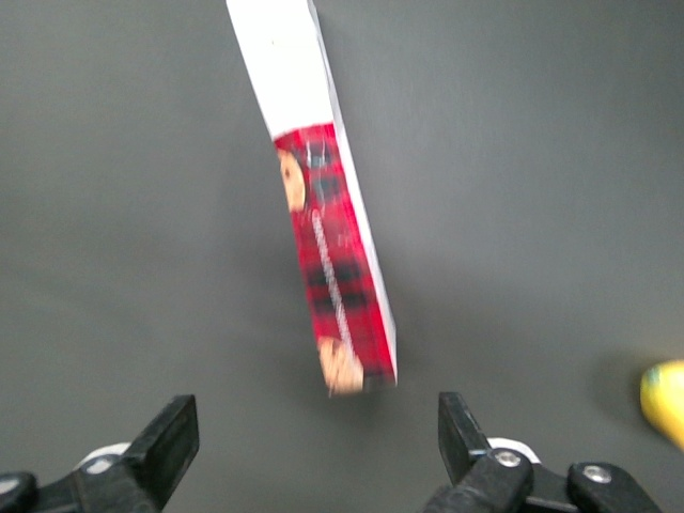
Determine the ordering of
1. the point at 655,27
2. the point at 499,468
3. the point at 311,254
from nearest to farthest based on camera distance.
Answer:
the point at 499,468 → the point at 311,254 → the point at 655,27

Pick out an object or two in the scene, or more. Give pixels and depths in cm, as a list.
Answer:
- cookie box (326, 219): 22.5 cm

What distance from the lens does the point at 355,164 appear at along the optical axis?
0.965 ft

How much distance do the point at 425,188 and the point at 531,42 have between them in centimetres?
11.3

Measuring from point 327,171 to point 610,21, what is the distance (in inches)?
8.06

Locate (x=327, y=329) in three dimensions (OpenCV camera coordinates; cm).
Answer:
(-1.0, 3.8, 23.6)

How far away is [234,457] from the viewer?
347 mm

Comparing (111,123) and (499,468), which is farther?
(111,123)

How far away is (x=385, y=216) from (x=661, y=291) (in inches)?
7.60

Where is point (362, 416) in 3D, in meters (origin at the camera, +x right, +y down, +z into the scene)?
(0.014, 0.121, 0.324)

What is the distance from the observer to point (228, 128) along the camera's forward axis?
303mm

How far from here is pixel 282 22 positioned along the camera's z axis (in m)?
0.221

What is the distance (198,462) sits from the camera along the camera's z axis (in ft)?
1.158

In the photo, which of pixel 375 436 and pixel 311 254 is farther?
pixel 375 436

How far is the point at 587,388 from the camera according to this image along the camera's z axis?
29.6cm

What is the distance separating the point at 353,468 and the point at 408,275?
0.541 feet

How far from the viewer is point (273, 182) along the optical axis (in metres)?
0.306

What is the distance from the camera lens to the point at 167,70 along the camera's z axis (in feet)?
0.997
